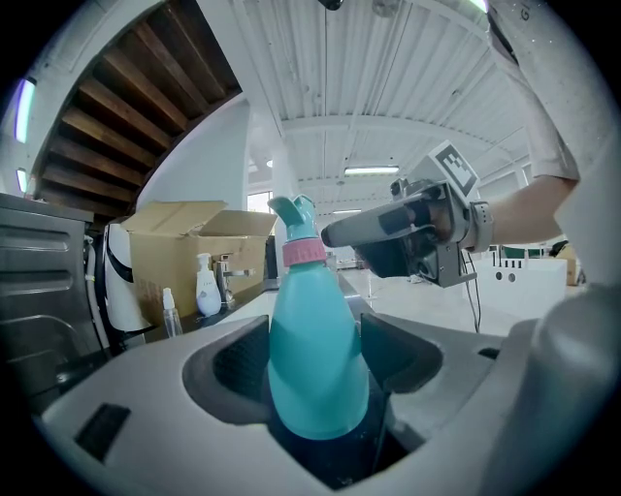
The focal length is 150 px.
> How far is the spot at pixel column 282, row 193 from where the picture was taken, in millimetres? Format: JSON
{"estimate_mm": 1962}
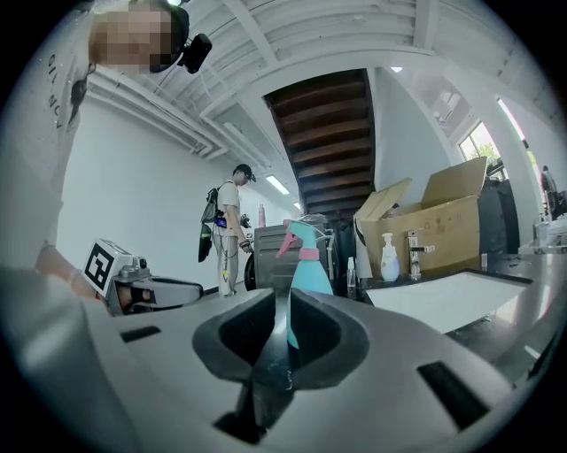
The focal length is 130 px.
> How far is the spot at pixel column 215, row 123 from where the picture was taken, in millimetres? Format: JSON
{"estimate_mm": 1365}
